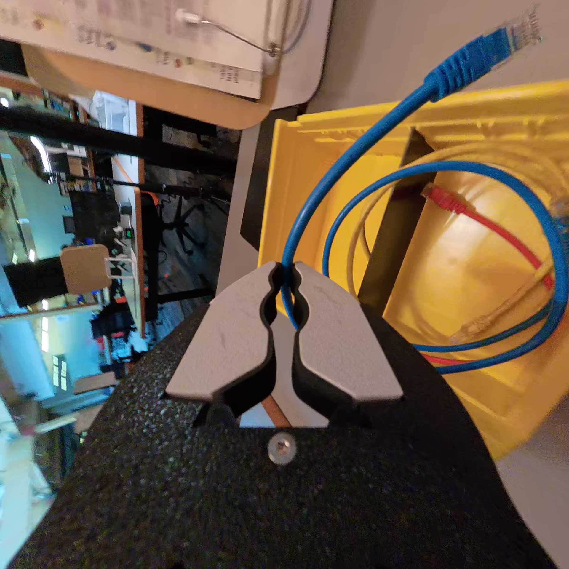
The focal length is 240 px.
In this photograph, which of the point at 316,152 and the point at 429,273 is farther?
the point at 316,152

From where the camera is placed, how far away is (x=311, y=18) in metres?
0.324

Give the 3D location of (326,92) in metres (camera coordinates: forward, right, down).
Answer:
(0.326, 0.058, -0.263)

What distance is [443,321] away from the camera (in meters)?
0.252

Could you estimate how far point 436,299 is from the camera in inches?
10.02

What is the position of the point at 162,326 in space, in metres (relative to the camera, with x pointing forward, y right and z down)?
(4.449, -2.278, 0.782)

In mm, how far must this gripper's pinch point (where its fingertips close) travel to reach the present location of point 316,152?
221

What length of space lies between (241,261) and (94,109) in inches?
64.15

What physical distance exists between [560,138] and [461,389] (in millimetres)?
194

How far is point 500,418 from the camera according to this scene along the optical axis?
0.614 ft

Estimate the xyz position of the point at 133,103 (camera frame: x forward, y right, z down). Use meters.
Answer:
(1.162, -0.737, -0.880)

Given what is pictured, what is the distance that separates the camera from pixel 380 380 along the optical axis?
0.067 meters

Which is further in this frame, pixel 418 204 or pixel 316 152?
pixel 316 152

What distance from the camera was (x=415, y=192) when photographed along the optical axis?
226mm

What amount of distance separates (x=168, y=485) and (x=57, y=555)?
0.016m

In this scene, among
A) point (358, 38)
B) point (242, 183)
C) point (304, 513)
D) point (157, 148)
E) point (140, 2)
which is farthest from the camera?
point (157, 148)

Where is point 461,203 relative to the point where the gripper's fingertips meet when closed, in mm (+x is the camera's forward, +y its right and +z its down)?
(83, 168, -66)

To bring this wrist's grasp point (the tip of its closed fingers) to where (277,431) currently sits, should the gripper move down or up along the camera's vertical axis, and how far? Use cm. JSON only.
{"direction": "down", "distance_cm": 4.3}

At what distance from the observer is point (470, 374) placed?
0.229m

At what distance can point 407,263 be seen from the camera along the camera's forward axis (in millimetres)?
271

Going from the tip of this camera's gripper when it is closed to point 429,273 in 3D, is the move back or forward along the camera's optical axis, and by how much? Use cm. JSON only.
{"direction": "forward", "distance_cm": 11.3}

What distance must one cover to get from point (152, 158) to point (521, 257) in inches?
28.99

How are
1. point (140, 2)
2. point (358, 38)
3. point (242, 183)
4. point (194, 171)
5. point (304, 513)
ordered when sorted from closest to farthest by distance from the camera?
point (304, 513)
point (140, 2)
point (358, 38)
point (242, 183)
point (194, 171)

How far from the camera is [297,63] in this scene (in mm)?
352

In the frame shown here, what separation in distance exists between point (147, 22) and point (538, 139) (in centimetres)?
34.6

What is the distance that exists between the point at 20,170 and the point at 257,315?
6.314 metres

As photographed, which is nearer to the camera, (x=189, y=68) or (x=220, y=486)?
(x=220, y=486)
